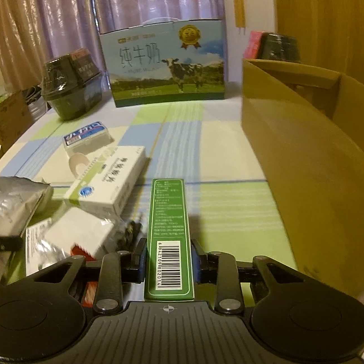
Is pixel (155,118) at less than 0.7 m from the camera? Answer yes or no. Yes
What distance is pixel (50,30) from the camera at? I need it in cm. Pixel (50,30) sits about 99.8 cm away.
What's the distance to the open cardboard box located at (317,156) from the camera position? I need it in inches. Maybe 5.2 in.
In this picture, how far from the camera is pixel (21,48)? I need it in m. 1.062 m, roughly.
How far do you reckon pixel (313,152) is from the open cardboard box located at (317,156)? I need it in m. The distance is about 0.006 m.
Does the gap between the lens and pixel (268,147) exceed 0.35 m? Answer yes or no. No
